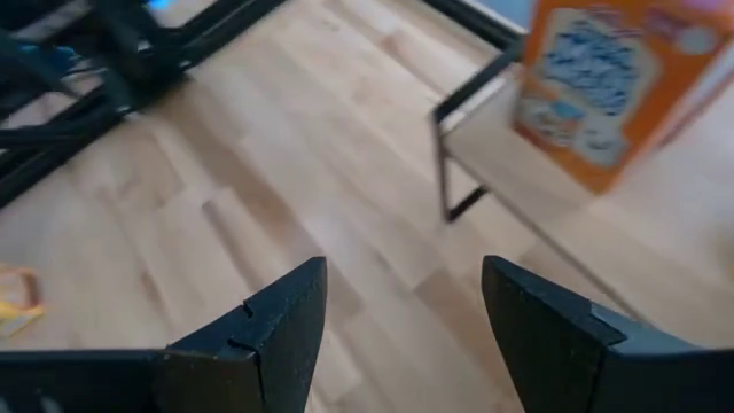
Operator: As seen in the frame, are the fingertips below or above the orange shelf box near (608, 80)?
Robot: below
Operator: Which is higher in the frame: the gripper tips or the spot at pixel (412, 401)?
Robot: the gripper tips
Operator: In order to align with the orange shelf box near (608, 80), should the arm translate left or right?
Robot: right
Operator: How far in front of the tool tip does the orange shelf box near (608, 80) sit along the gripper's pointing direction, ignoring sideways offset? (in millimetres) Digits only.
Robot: 72
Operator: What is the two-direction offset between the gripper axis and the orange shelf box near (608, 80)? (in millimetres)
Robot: 90 right, 51 up
